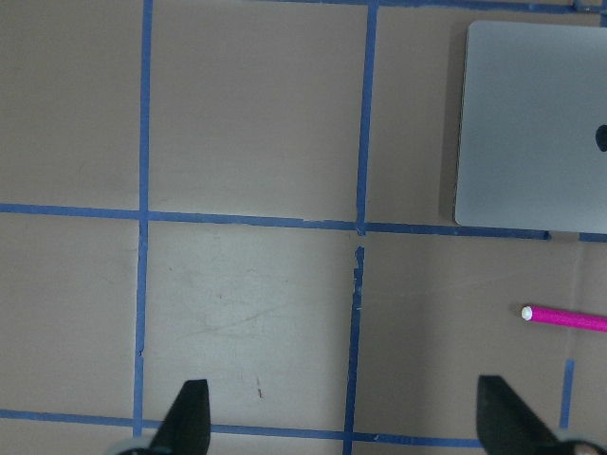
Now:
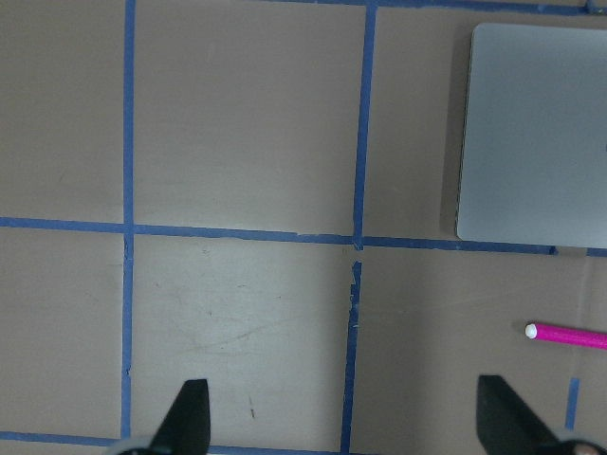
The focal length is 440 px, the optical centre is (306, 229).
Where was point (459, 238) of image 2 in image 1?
[457, 223]
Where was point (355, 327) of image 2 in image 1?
[358, 310]
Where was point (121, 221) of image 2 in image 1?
[137, 208]
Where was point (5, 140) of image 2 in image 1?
[28, 132]
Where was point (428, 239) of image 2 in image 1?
[427, 225]
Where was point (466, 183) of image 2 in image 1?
[463, 171]
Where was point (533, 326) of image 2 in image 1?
[529, 308]
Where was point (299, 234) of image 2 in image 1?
[305, 220]
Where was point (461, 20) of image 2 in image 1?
[457, 18]
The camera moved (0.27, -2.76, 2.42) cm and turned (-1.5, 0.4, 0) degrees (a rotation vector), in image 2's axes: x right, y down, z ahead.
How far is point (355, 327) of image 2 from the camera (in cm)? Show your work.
Match in image 1: (358, 310)
Lens distortion: small
Corrected for the turn = (358, 310) rotated by (1.5, -0.4, 0) degrees = (355, 298)
Shift in y = 298 - 327 = -29 px
Pixels from centre = 298 - 229 = 69 px
Depth = (focal length * move down - pixels from centre * move ahead) / shift = (440 * (-2.76) - 69 * 2.42) / (-29) = (-1214.4 - 166.98) / (-29) = -1381.38 / (-29) = 47.6 cm
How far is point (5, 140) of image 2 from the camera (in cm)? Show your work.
Match in image 1: (28, 132)
Lens distortion: small
Corrected for the turn = (28, 132) rotated by (1.5, -0.4, 0) degrees = (22, 119)
Shift in y = 119 - 140 = -21 px
Pixels from centre = 119 - 229 = -110 px
Depth = (focal length * move down - pixels from centre * move ahead) / shift = (440 * (-2.76) - (-110) * 2.42) / (-21) = (-1214.4 - (-266.2)) / (-21) = -948.2 / (-21) = 45.2 cm
